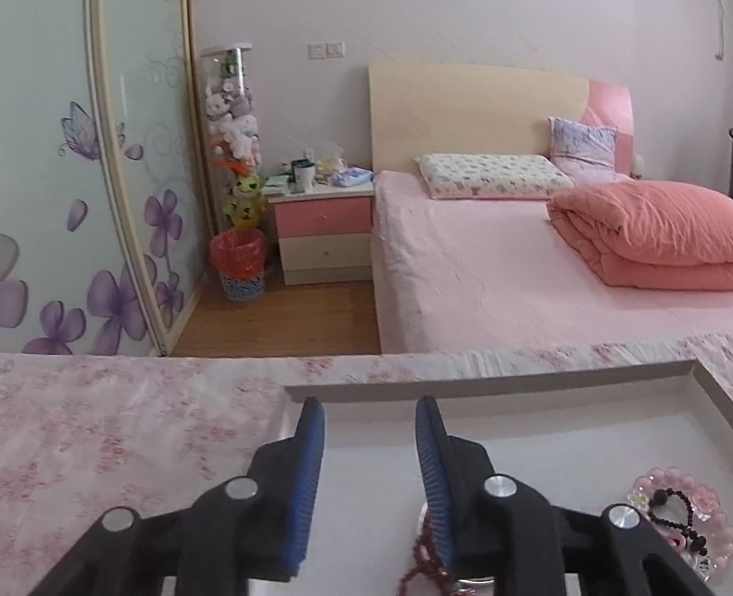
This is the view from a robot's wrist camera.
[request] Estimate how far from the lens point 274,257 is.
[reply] 6.7 feet
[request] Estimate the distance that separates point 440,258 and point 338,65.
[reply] 4.1 feet
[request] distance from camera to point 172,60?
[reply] 5.0 feet
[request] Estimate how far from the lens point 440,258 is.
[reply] 3.9 feet
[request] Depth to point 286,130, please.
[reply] 6.4 feet
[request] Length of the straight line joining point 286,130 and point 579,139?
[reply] 4.9 feet
